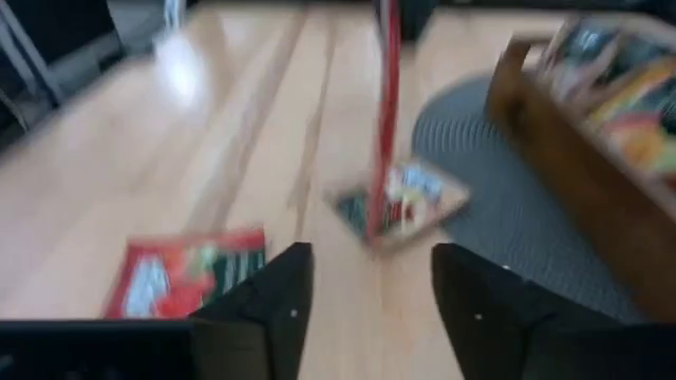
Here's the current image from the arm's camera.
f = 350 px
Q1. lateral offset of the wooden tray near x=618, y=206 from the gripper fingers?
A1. Maybe 13.6 centimeters to the right.

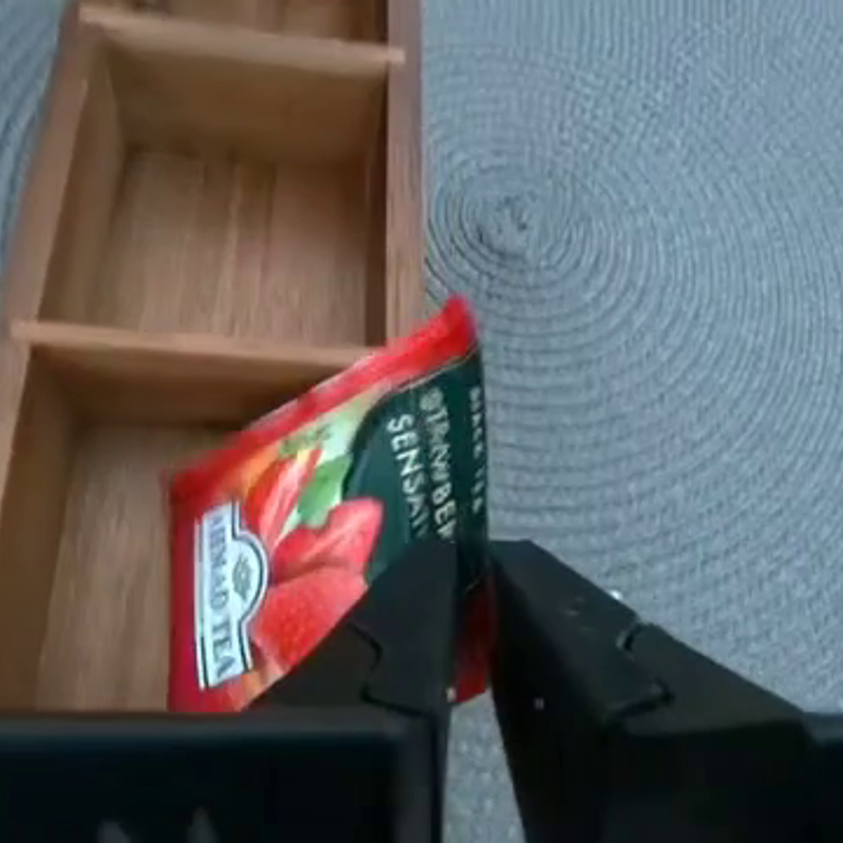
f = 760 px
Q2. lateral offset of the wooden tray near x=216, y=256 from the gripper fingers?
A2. Maybe 5.6 centimeters to the left.

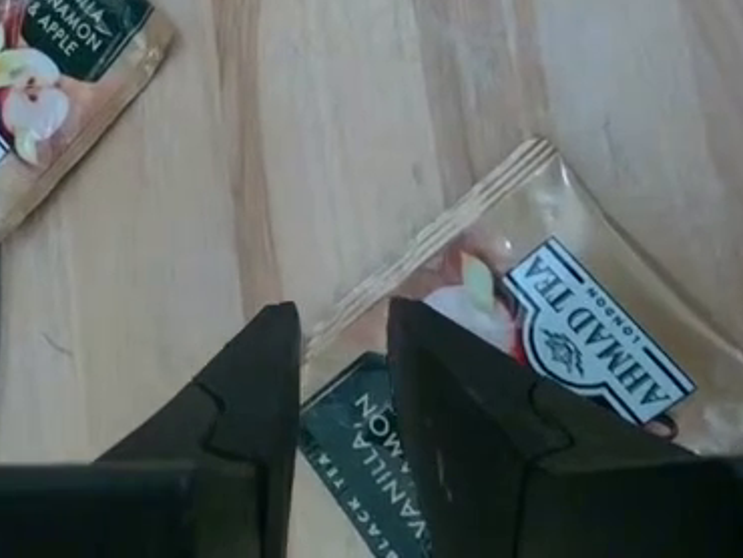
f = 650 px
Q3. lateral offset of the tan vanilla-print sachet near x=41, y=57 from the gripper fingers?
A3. Maybe 7.3 centimeters to the left.

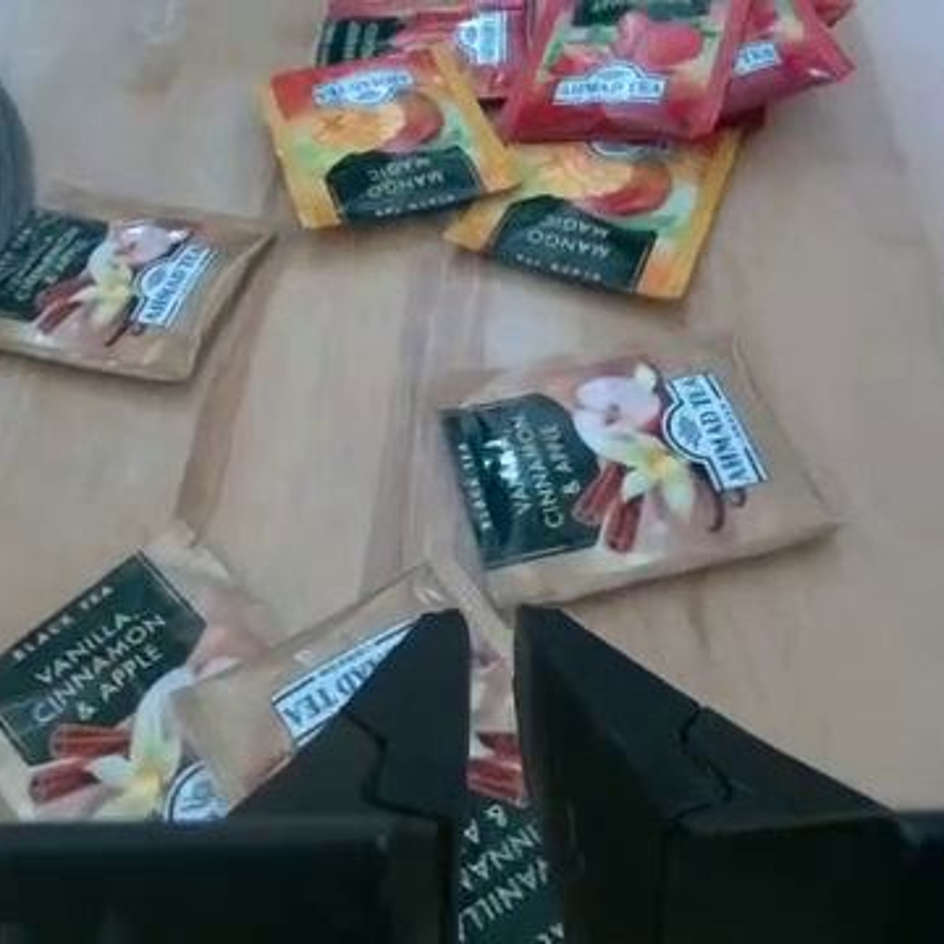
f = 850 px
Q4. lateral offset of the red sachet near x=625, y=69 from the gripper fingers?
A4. Maybe 5.4 centimeters to the right.

